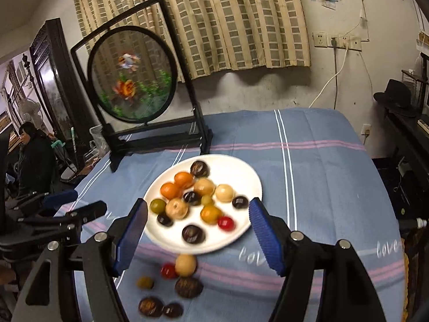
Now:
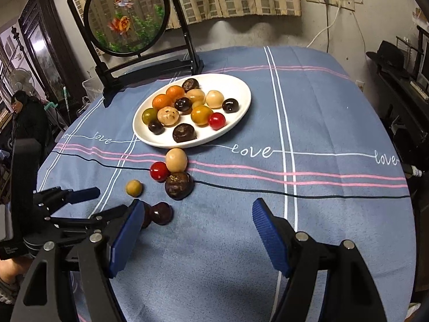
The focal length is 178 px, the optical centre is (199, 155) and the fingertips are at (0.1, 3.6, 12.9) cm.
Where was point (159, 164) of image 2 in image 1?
[169, 266]
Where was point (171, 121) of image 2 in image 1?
[180, 215]
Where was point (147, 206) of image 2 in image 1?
[159, 303]
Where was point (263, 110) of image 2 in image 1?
[273, 207]
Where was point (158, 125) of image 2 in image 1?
[167, 218]
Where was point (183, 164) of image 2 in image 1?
[192, 270]
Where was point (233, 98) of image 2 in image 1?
[243, 195]
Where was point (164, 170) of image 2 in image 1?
[174, 273]
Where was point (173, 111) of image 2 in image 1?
[182, 206]
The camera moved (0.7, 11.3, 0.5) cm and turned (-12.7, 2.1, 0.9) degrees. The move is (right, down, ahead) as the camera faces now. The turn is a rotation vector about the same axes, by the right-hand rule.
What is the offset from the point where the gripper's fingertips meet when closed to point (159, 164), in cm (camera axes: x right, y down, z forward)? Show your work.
Same point in image 1: (169, 266)
Lens distortion: too large to triangulate
Depth: about 28.1 cm
Right of the camera = (x - centre x) * depth / focal length = (159 - 199) * 28.1 / 178 = -6.3 cm
Down from the camera = (y - centre y) * depth / focal length = (164 - 155) * 28.1 / 178 = 1.4 cm
From the fingertips = (right, down, depth) - fingertips = (-6.3, 1.4, 28.1) - (0.1, 3.6, 12.9) = (-6.4, -2.2, 15.2) cm
Between the fingers? no
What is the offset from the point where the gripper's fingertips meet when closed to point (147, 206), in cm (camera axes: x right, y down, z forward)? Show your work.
Same point in image 1: (159, 303)
Lens distortion: too large to triangulate
Depth: about 24.4 cm
Right of the camera: about -7.6 cm
Down from the camera: about 7.6 cm
From the fingertips = (right, down, depth) - fingertips = (-7.6, 7.6, 24.4) - (0.1, 3.6, 12.9) = (-7.7, 4.0, 11.5) cm
Between the fingers? no
